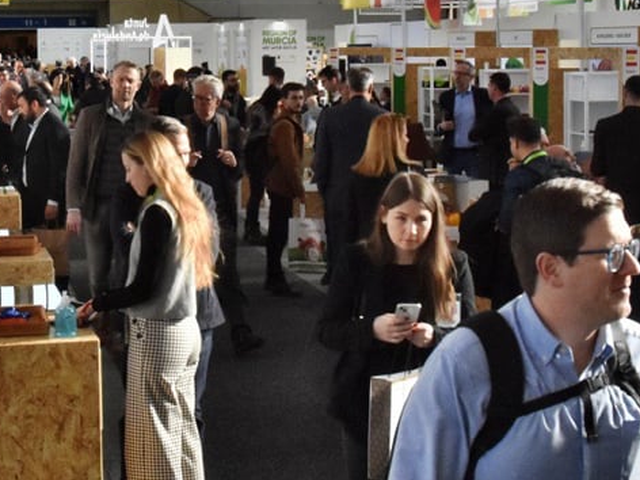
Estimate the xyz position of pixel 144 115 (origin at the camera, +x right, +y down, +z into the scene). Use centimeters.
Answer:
(-84, -59, 717)

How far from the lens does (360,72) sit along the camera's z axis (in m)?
8.79

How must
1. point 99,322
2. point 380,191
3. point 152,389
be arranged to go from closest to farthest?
1. point 152,389
2. point 99,322
3. point 380,191

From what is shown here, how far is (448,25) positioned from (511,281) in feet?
54.0

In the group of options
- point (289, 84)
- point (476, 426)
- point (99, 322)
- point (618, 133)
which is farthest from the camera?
point (289, 84)

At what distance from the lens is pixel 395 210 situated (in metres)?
4.16

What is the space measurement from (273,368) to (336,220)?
0.90 meters

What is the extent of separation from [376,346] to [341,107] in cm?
460

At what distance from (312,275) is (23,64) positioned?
1449cm

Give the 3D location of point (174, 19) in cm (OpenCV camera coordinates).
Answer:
(-348, -526, 3596)

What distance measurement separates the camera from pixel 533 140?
7019 mm

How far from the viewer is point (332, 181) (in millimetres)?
8713

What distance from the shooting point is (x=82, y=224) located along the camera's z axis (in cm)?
823

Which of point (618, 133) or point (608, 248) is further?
point (618, 133)

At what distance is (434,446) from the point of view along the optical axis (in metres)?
2.23

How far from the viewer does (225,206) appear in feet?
33.7

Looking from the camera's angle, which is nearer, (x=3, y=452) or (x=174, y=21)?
(x=3, y=452)

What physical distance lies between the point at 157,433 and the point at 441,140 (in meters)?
9.38

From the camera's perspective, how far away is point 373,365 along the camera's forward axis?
4.20 m

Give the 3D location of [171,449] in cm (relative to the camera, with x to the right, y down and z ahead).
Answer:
(-51, 71, 517)

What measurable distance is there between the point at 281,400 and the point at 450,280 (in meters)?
3.59

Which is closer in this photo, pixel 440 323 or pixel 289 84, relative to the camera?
pixel 440 323

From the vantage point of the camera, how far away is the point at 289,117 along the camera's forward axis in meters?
11.3
